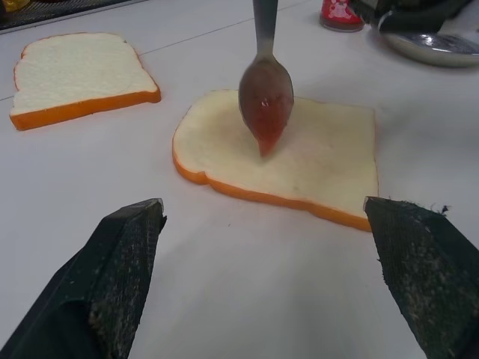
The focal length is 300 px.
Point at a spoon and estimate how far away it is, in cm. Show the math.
Position in the image: (266, 97)
Edge pixels: (242, 78), (290, 78)
Span in the image = 290 - 242 = 48 px
Physical span ~ 2.4 cm
Distance = focal length * physical span / span in the image = 300 * 2.4 / 48 = 15.0 cm
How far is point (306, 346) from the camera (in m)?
0.120
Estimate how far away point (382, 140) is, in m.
0.218
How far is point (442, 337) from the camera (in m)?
0.063
